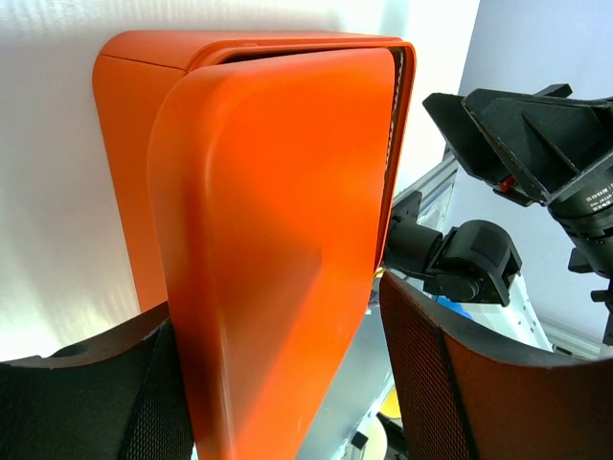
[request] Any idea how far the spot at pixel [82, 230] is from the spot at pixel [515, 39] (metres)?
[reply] 0.645 m
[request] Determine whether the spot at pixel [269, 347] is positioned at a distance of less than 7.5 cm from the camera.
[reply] No
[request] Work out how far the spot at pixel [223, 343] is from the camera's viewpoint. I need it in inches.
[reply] 3.7 in
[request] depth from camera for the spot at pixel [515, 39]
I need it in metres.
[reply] 0.562 m
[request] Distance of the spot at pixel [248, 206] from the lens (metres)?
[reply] 0.091 m
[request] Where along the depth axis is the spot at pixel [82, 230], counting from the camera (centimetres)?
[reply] 16.0 cm
